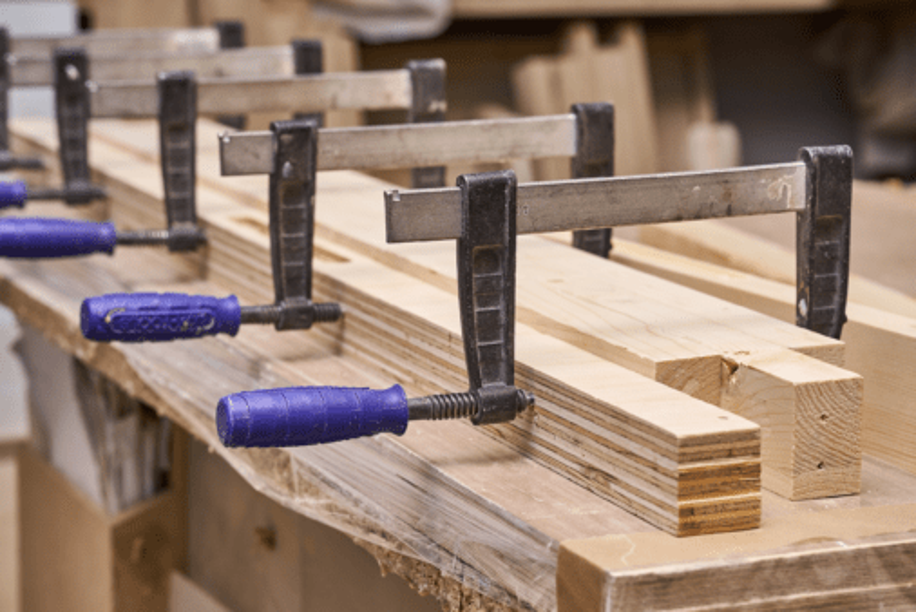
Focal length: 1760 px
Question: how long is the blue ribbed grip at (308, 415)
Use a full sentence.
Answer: Judging from the image, the blue ribbed grip at (308, 415) is about 10.2 cm long.

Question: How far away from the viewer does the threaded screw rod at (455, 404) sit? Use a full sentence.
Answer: Relative to the camera, the threaded screw rod at (455, 404) sits at a depth of 98.7 cm.

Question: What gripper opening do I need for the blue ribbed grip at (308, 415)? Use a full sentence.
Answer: To fit around the blue ribbed grip at (308, 415), the fingers should spread 3.0 cm.

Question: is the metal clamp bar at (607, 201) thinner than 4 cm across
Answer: Yes.

